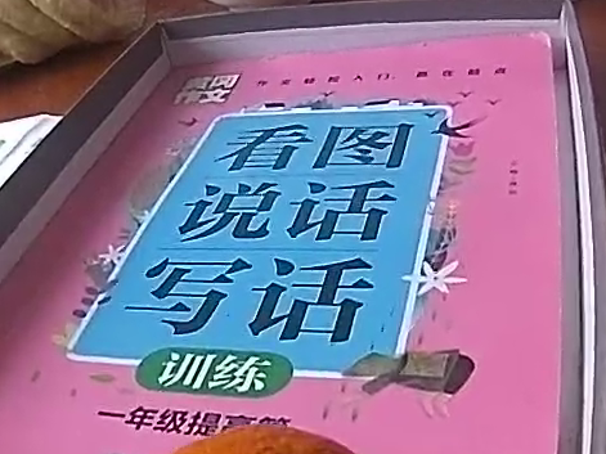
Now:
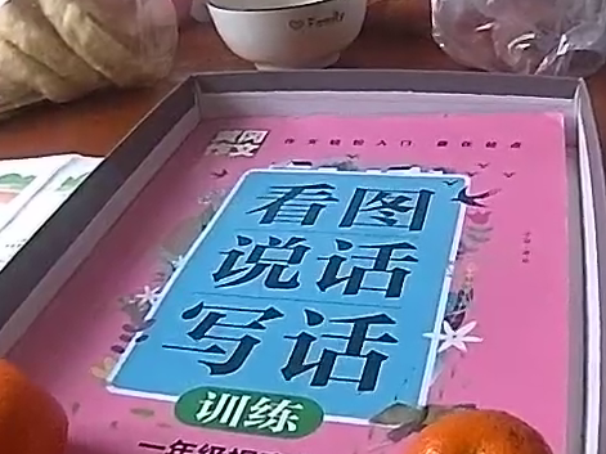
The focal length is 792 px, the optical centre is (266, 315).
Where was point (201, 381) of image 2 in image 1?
[164, 342]
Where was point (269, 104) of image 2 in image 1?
[240, 47]
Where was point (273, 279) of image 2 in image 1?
[241, 229]
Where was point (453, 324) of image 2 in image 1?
[434, 265]
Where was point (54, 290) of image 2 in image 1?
[16, 256]
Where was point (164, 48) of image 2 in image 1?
out of view
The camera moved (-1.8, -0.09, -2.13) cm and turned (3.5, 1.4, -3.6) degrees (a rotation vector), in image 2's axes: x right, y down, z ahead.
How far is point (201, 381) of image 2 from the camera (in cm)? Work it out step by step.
Same point in image 1: (164, 342)
Lens distortion: small
Without the rotation = (164, 342) rotated by (-3.5, -1.4, 3.6) degrees = (141, 384)
Parallax in x = 141 - 201 = -60 px
Pixels from centre = 141 - 266 = -125 px
Depth = (focal length · move right - pixels from centre · move ahead) / parallax = (792 · (-1.8) - (-125) · (-2.13)) / (-60) = (-1425.6 - 266.25) / (-60) = -1691.85 / (-60) = 28.2 cm
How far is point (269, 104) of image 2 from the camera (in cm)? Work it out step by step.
Same point in image 1: (240, 47)
Lens distortion: too large to triangulate
Depth by eye ≈ 44.8 cm
